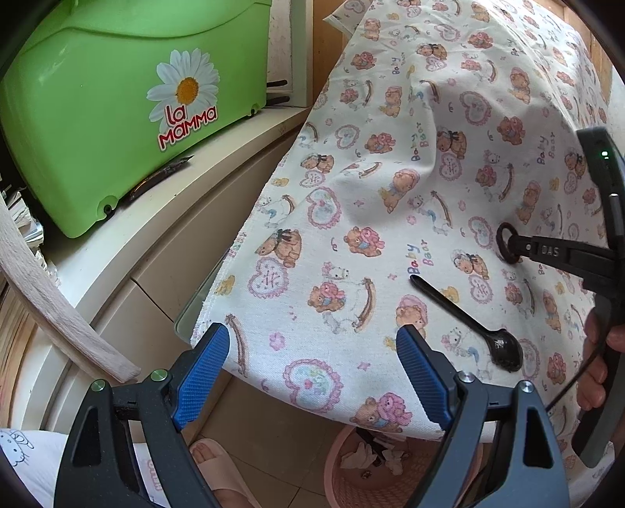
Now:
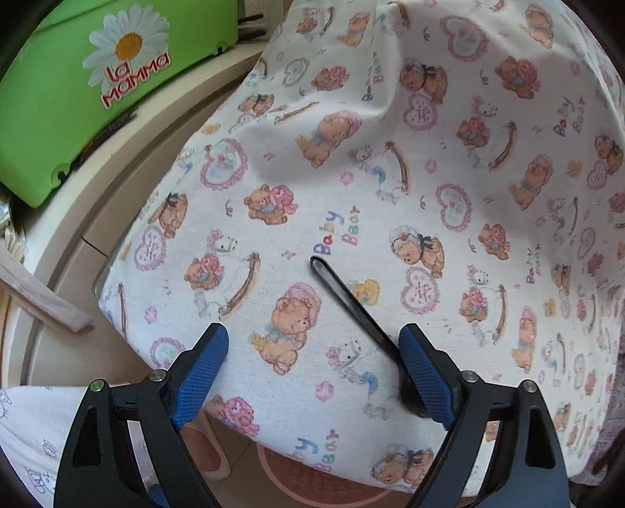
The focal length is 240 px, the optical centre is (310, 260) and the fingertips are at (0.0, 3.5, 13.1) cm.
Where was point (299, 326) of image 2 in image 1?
[417, 325]
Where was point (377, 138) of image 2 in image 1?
[425, 189]
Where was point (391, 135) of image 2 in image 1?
[434, 186]
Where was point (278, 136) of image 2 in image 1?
[364, 188]
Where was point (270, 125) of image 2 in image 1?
[356, 178]
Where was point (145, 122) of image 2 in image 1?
[206, 170]
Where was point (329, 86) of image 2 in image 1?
[379, 149]
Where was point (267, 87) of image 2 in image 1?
[324, 149]
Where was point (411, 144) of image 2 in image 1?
[447, 191]
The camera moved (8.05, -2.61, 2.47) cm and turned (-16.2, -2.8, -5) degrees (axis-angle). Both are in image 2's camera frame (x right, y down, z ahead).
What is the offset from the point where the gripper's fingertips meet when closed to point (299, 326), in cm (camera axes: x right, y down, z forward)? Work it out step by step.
Match in image 1: (417, 325)
Lens distortion: too large to triangulate
Estimated depth ≈ 12.0 cm
Right of the camera = (x − centre x) × depth / focal length = (299 − 310) × 12.0 / 240 = -0.6 cm
Down from the camera = (y − centre y) × depth / focal length = (326 − 260) × 12.0 / 240 = 3.3 cm
From the fingertips = (right, down, depth) − fingertips = (-0.6, 3.3, 12.0) − (0.0, 3.5, 13.1) = (-0.6, -0.2, -1.1) cm
Would the fingertips close on that exact spot? yes
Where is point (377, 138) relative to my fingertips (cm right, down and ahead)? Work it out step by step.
Match in image 1: (425, 189)
Lens distortion: too large to triangulate
Estimated depth ≈ 14.8 cm
Right of the camera ≈ 4.6 cm
Down from the camera ≈ -8.5 cm
From the fingertips = (right, down, depth) − fingertips = (4.6, -8.5, 14.8) − (0.0, 3.5, 13.1) = (4.6, -12.0, 1.7) cm
Would the fingertips close on that exact spot? no
